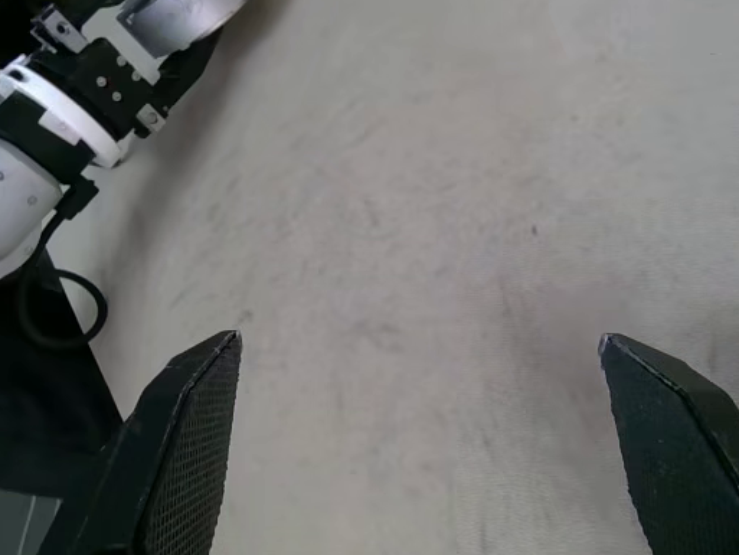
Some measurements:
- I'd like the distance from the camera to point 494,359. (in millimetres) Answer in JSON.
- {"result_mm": 165}
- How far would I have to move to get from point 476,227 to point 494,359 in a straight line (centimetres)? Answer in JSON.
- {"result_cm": 4.4}
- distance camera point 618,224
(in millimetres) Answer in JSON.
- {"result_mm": 154}
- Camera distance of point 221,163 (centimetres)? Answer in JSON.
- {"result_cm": 29.9}
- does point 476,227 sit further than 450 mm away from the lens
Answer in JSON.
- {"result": false}
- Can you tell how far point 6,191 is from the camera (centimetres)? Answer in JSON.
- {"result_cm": 26.3}
